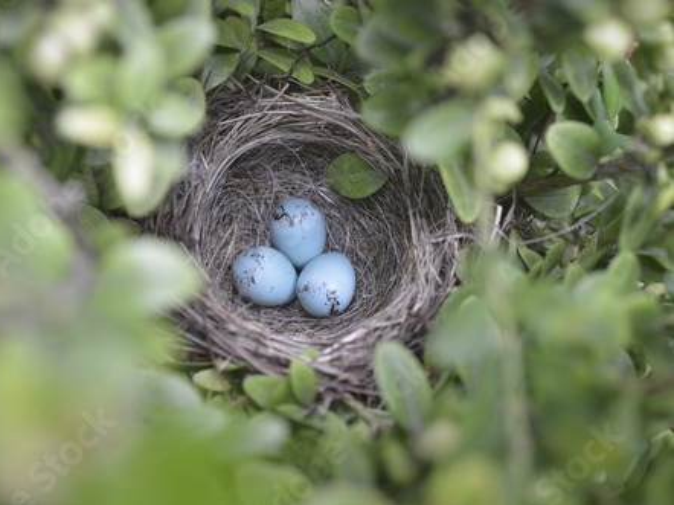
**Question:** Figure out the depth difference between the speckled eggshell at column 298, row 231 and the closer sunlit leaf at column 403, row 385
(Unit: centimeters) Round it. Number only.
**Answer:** 10

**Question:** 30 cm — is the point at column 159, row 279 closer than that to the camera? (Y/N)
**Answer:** Y.

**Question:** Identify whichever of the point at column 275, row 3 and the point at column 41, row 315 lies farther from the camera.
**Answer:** point at column 275, row 3

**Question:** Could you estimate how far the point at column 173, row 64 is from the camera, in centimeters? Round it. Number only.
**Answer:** 19

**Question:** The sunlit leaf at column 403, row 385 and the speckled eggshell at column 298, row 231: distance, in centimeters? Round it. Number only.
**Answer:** 10

